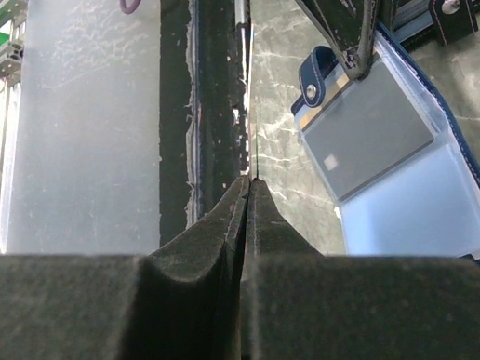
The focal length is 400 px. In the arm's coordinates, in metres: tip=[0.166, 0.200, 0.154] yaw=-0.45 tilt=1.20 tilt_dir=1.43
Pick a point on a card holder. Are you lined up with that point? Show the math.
Card holder: pixel (381, 136)
Going straight down, the gripper lands at: (379, 204)
Offset right in the image: about 0.008 m
Offset up in the image: about 0.039 m
Image right, in the arm's axes = (cos(yaw), sin(yaw)) = (cos(-0.45), sin(-0.45)) = (0.900, -0.435)
Image up, in the arm's axes = (-sin(yaw), cos(yaw)) = (0.435, 0.900)
Move = offset right * image right + offset up * image up = 0.008 * (0.900, -0.435) + 0.039 * (0.435, 0.900) = (0.024, 0.032) m
New position = tip + move = (0.166, 0.200) + (0.024, 0.032) = (0.190, 0.232) m
Length of the move = sqrt(0.024^2 + 0.032^2) = 0.040 m
Lined up (within 0.02 m)? 0.040 >= 0.02, so no
